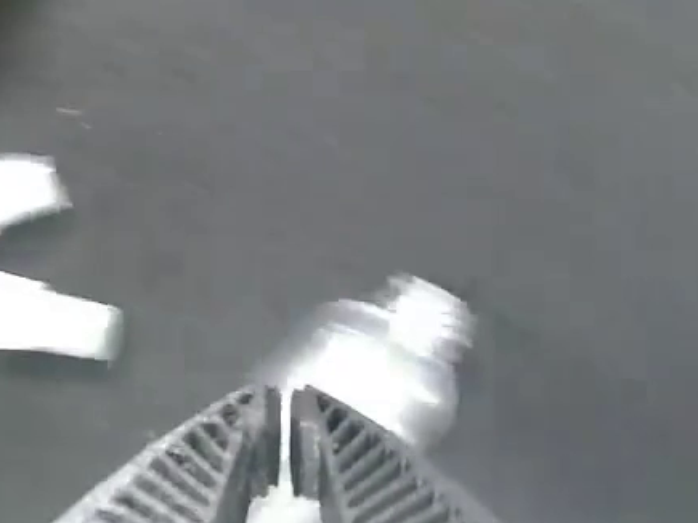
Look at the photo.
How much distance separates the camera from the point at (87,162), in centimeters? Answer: 24.6
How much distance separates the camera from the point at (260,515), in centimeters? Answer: 22.0
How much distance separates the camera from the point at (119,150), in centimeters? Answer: 24.8
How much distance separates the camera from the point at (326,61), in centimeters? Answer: 26.2
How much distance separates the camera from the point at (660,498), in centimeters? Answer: 23.1
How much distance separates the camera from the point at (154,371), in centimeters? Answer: 23.1
